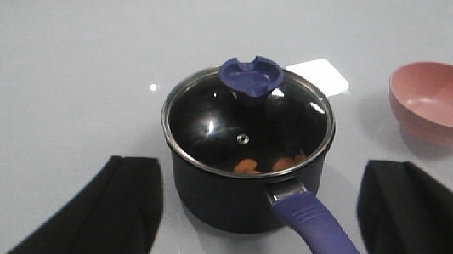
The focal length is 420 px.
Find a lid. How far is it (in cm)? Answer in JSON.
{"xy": [246, 110], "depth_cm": 39.1}
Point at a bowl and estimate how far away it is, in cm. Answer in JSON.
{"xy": [444, 104], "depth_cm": 54.8}
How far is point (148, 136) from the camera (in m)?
0.509
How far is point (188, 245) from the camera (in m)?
0.394
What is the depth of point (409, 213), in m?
0.089
